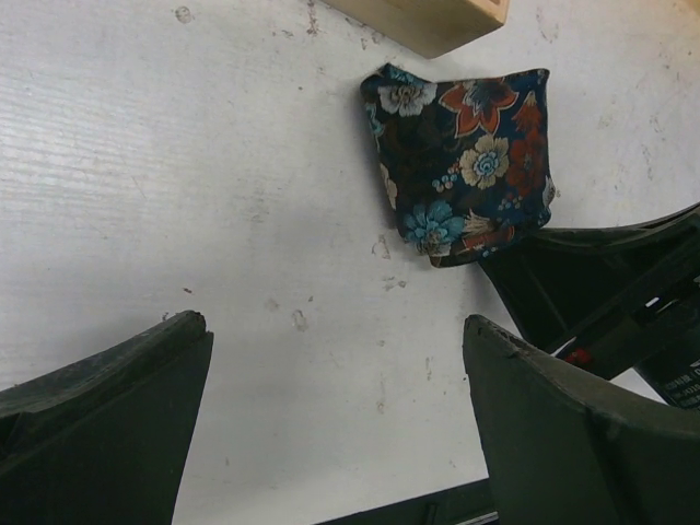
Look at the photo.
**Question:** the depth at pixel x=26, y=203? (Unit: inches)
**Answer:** 6.9 in

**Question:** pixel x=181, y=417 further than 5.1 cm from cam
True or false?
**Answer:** True

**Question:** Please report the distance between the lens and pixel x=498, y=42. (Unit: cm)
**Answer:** 29.4 cm

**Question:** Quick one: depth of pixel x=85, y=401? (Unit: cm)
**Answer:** 8.2 cm

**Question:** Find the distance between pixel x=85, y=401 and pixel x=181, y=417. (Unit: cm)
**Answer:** 4.6 cm

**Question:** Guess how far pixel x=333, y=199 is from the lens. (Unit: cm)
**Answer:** 24.1 cm

